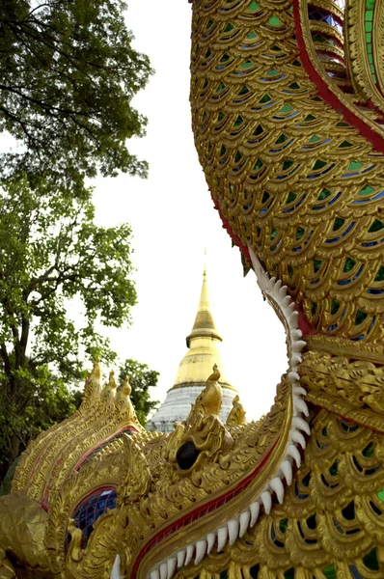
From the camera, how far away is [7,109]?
5469 mm

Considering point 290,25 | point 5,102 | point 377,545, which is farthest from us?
point 5,102

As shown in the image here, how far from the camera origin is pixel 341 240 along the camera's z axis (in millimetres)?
1424

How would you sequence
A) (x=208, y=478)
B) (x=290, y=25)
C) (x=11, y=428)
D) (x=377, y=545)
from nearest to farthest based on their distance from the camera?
(x=377, y=545) → (x=208, y=478) → (x=290, y=25) → (x=11, y=428)

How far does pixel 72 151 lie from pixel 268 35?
4.06 metres

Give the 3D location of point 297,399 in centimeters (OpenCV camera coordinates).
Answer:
(24, 25, 143)

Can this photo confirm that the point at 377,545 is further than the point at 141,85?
No

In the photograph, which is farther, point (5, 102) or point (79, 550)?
point (5, 102)

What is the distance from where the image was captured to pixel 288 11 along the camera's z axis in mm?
1900

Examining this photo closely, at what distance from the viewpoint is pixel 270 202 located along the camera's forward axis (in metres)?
1.62

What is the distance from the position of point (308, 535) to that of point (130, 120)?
472 cm

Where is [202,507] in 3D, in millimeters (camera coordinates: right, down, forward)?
(25, 547, 1581)

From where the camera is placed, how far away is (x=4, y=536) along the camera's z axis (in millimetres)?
2389

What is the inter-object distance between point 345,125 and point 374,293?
53 centimetres

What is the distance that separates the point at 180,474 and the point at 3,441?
26.0 ft

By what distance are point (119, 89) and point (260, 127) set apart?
13.2 ft

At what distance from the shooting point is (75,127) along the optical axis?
18.2ft

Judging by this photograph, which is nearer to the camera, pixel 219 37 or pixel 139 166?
pixel 219 37

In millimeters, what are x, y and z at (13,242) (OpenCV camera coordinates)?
(-2753, -724, 9719)

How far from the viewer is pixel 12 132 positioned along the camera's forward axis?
5688 mm

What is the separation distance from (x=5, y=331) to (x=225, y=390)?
4.97 meters

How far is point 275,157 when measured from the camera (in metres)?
1.64

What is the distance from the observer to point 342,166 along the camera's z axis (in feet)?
4.99
